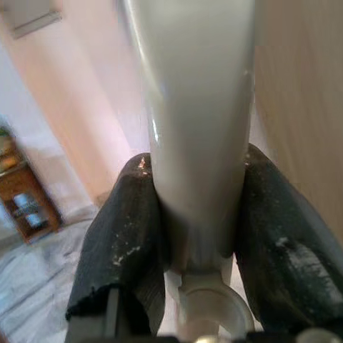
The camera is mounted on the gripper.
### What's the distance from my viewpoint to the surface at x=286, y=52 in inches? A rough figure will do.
~31 in

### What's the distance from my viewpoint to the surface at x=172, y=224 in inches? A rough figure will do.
~3 in

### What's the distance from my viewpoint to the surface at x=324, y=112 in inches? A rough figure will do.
~34 in

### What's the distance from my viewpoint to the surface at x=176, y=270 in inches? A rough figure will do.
~3 in

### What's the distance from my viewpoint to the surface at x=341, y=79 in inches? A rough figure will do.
~33 in

